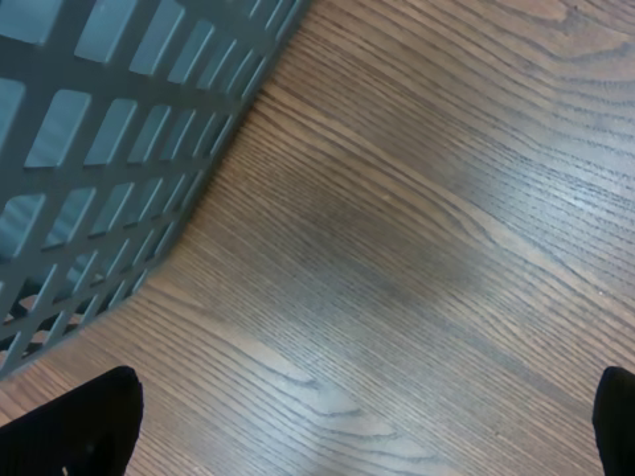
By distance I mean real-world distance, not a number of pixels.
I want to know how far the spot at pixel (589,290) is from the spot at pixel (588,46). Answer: About 14 centimetres.
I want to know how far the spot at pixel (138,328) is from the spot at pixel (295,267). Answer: About 14 centimetres.
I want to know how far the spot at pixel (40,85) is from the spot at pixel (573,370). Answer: About 30 centimetres.
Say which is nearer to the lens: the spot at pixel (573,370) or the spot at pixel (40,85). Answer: The spot at pixel (40,85).
